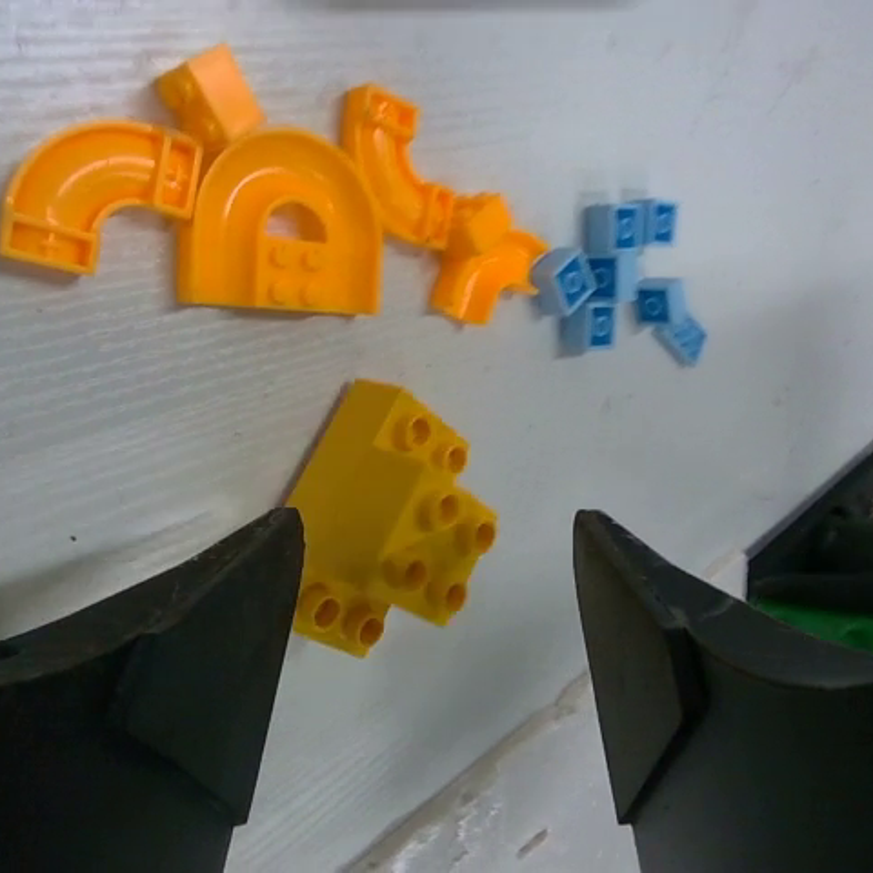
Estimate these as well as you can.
If the arm reached for the image centre instead of the orange arch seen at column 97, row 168, which way would it need to shift to reach the orange arch, right or left?
Answer: Left.
If every pixel's y were replaced by height minus y, which side would the orange arch land on, left or right?
Answer: Left.
